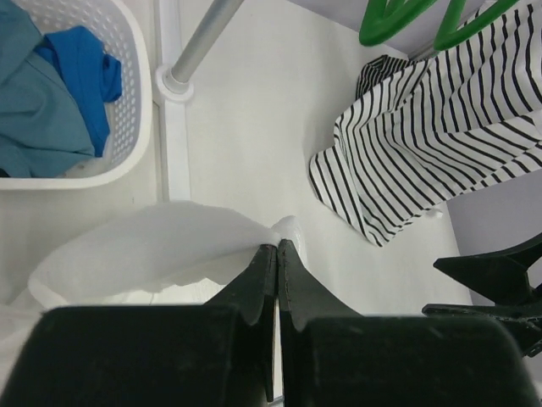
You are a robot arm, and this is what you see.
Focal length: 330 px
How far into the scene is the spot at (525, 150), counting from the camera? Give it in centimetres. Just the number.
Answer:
45.3
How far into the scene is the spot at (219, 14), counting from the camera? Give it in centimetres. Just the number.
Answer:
33.2
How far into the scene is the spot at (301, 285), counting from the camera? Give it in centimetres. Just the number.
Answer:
9.0
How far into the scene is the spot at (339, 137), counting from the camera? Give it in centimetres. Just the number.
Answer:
56.4
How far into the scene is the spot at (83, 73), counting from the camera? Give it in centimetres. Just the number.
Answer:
35.8
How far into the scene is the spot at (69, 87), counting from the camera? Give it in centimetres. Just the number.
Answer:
34.8
